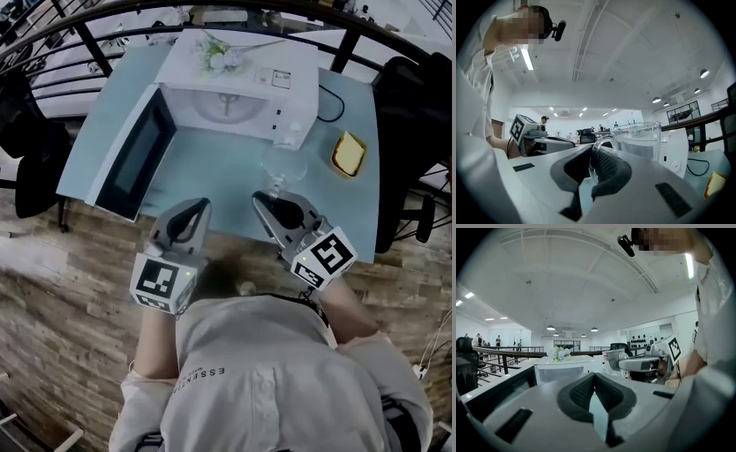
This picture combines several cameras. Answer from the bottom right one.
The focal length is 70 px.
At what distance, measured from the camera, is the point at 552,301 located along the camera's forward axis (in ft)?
9.083

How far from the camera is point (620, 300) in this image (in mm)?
3221

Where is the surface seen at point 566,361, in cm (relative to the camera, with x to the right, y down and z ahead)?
(-18.3, 13.5, 38.0)

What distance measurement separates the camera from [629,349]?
1.028m

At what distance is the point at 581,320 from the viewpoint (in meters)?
5.240

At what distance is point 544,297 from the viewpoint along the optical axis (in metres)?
2.335

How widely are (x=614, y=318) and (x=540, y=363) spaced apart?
472.7cm

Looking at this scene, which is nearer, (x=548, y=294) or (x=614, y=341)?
(x=548, y=294)

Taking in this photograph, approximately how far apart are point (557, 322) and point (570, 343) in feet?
8.217

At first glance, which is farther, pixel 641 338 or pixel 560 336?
pixel 560 336

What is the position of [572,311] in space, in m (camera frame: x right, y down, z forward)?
(-1.531, -1.870, 4.024)

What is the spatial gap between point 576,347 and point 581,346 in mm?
556

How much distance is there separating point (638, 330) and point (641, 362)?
5.778 m

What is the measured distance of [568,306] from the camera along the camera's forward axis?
11.384ft

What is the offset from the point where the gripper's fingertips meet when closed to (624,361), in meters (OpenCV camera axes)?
(0.059, -0.003, 0.032)

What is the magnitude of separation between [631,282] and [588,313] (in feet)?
10.574

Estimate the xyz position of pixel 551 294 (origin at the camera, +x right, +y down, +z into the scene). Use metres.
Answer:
(-2.033, -2.070, 2.349)

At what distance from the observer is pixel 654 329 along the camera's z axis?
367.7 centimetres

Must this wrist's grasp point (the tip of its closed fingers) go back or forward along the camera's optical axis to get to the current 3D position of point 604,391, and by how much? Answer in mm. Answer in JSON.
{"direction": "back", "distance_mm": 30}

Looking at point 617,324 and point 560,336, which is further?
point 560,336

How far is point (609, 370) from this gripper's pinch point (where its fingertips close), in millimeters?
89

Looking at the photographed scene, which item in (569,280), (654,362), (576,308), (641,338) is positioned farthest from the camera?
(641,338)

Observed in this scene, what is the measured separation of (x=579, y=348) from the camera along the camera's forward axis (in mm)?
6634

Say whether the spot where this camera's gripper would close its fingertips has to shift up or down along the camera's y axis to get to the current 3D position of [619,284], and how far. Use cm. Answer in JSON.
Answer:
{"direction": "up", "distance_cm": 238.7}

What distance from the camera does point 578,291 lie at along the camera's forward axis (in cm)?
256.2

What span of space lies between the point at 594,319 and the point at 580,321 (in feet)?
4.183

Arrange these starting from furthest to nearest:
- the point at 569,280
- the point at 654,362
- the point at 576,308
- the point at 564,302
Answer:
the point at 576,308
the point at 564,302
the point at 569,280
the point at 654,362
